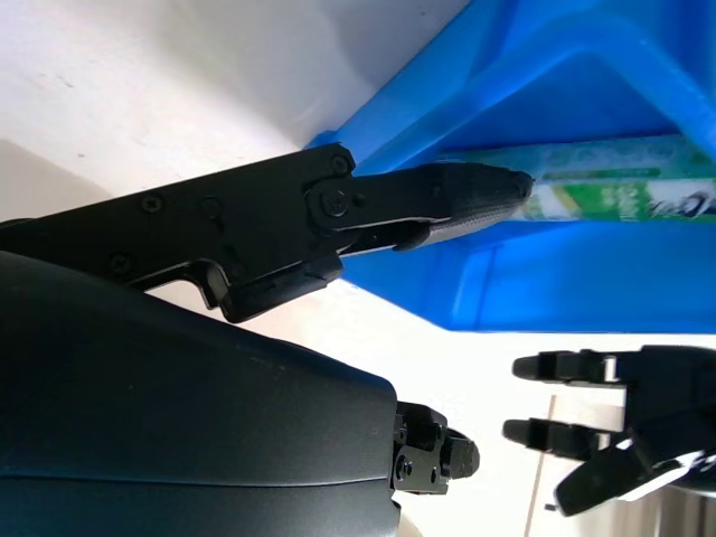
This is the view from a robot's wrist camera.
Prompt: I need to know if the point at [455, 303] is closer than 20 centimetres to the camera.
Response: No

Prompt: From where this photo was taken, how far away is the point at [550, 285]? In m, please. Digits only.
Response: 0.269

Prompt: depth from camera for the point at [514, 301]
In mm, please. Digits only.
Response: 286

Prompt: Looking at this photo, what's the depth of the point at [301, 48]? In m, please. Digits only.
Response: 0.211

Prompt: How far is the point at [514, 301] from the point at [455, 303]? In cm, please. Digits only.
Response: 4.8

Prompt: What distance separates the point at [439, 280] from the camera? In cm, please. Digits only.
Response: 32.1

